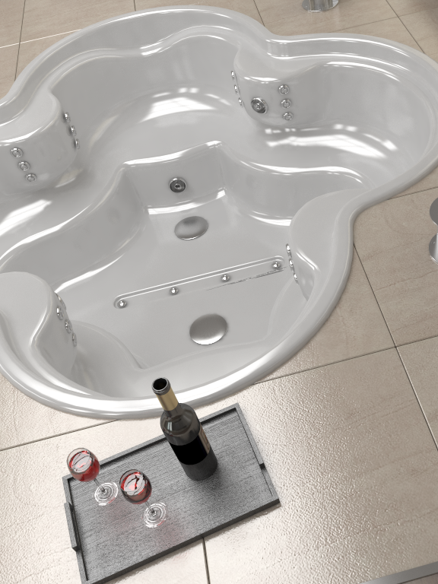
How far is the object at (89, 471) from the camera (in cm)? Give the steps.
Edge pixels: (72, 450), (110, 502)
Real span ≈ 12.8 cm
Span in pixels = √((110 − 72)² + (502 − 450)²) = 64 px
Focal length ≈ 670 px
Distance = focal length × real span ÷ span in pixels = 670 × 12.8 ÷ 64 = 134.0 cm
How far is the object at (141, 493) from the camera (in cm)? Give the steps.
Edge pixels: (125, 472), (162, 523)
Real span ≈ 12.2 cm
Span in pixels = √((162 − 125)² + (523 − 472)²) = 63 px
Distance = focal length × real span ÷ span in pixels = 670 × 12.2 ÷ 63 = 129.7 cm
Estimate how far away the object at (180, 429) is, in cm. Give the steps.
Edge pixels: (157, 378), (207, 477)
Real span ≈ 21.5 cm
Span in pixels = √((207 − 157)² + (477 − 378)²) = 111 px
Distance = focal length × real span ÷ span in pixels = 670 × 21.5 ÷ 111 = 129.8 cm
